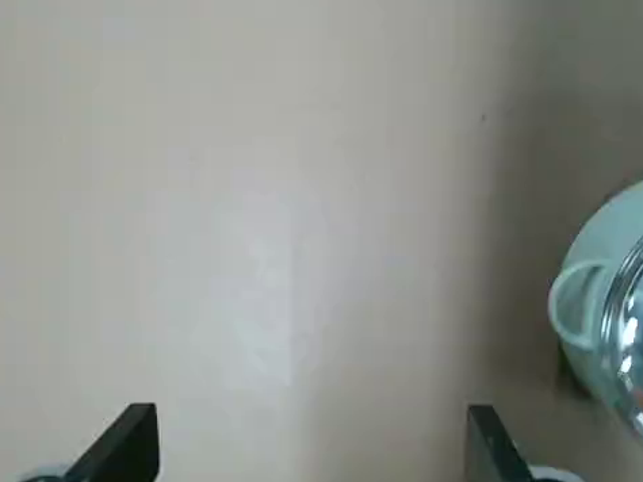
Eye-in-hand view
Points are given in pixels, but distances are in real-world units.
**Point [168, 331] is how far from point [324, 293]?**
0.179 meters.

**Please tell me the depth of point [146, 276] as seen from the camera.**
0.580 meters.

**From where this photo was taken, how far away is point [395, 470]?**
0.558 meters.

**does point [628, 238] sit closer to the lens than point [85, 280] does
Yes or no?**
Yes.

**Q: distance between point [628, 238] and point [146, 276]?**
0.466 meters.

